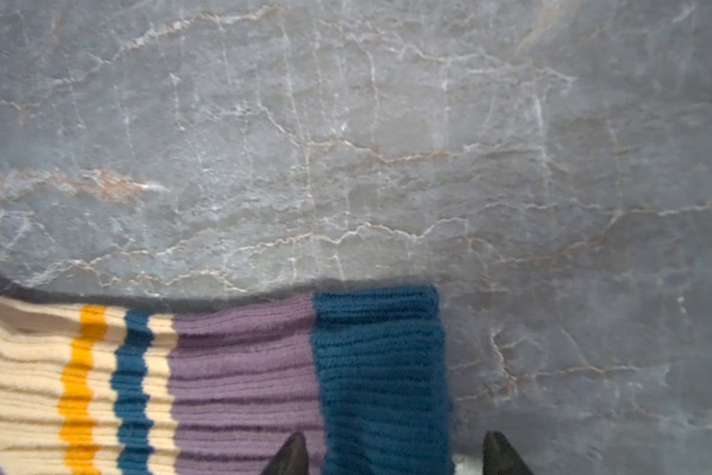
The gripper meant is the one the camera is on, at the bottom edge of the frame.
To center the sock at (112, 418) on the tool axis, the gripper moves 107 mm left and 21 mm down.
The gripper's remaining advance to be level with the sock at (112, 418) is 28 mm.
